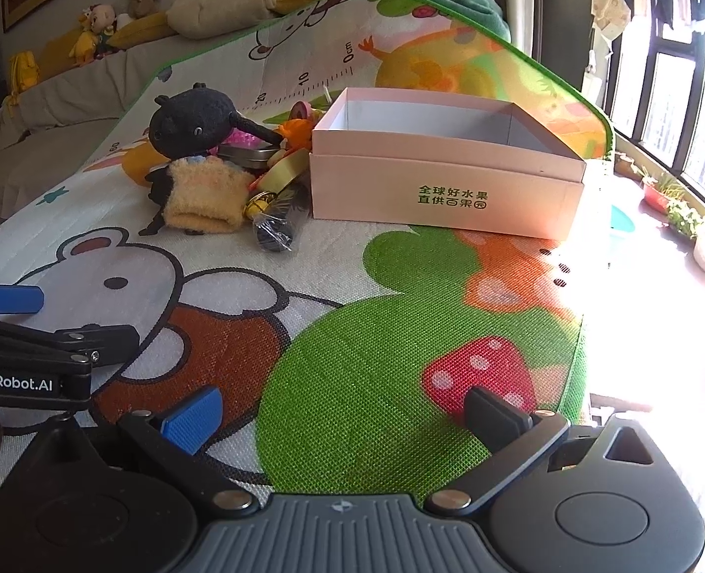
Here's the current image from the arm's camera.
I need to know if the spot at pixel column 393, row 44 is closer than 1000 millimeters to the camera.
yep
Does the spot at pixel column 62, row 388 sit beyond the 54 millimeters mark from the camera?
yep
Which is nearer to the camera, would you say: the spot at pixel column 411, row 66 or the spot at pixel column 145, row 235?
spot at pixel column 145, row 235
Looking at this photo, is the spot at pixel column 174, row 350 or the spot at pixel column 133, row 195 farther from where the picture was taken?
spot at pixel column 133, row 195
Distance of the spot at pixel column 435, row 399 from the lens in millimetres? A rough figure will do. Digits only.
152
